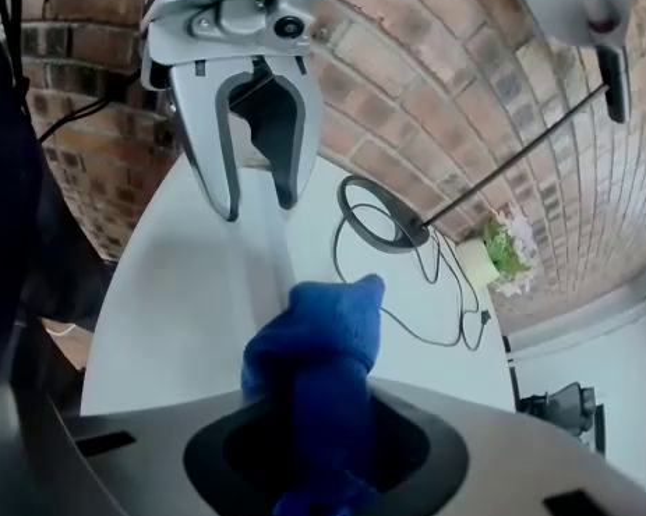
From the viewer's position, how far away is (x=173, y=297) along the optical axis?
0.435 ft

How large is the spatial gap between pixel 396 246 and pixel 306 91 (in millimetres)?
237

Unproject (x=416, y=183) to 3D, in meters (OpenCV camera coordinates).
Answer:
(0.184, -0.149, 0.384)

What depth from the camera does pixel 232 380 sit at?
0.424ft

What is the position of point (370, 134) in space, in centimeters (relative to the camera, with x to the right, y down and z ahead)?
(7.4, -19.7, 30.4)

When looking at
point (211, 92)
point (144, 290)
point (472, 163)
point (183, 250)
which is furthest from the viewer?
point (472, 163)

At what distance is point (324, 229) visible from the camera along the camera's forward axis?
0.256 metres

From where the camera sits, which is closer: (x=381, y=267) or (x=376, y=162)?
(x=381, y=267)

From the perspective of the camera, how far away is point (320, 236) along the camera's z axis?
0.246m

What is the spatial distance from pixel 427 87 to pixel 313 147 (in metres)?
0.234

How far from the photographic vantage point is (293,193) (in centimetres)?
15.2

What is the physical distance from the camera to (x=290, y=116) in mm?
138

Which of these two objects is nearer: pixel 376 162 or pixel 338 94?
pixel 338 94

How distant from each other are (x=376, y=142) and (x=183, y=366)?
374 millimetres

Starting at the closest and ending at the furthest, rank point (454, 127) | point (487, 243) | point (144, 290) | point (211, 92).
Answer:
point (211, 92) → point (144, 290) → point (454, 127) → point (487, 243)

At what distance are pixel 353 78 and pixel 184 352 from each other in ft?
1.149

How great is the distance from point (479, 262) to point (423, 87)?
41.4cm

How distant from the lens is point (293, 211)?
0.790 feet

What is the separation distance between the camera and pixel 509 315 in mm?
1419

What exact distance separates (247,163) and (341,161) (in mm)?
173

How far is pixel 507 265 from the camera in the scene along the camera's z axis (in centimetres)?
41.1

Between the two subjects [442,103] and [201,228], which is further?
[442,103]

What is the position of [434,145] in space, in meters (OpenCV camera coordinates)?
(0.189, -0.194, 0.312)
